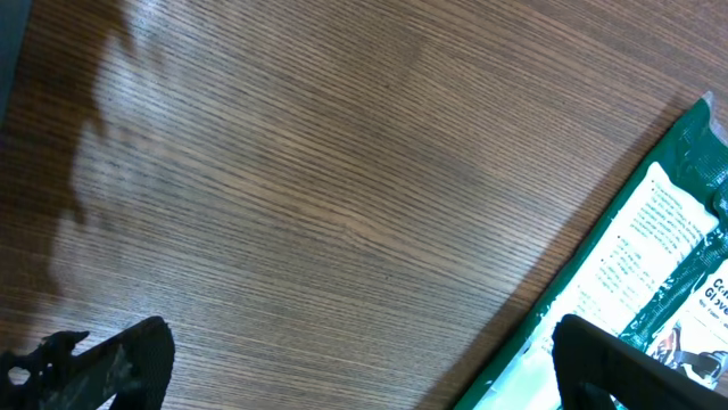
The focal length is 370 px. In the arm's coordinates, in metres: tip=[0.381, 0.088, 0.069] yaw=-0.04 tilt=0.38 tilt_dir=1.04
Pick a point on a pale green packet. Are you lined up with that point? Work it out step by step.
Pale green packet: pixel (620, 278)
Going straight down, the gripper lands at: (332, 255)
Gap right in the image ≈ 0.165 m
Gap up in the image ≈ -0.021 m
Image right, in the arm's axes = (cos(yaw), sin(yaw)) = (cos(-0.04), sin(-0.04)) = (0.999, -0.040)
Image up, in the arm's axes = (-sin(yaw), cos(yaw)) = (0.040, 0.999)
Move = gap right × image right + gap up × image up = 0.165 × (0.999, -0.040) + (-0.021) × (0.040, 0.999) = (0.164, -0.028) m
Goal = tip + move = (0.381, 0.088) + (0.164, -0.028) = (0.545, 0.060) m
Distance to move = √(0.164² + (-0.028)²) = 0.166 m
Lined up (within 0.02 m)? 0.166 ≥ 0.02, so no
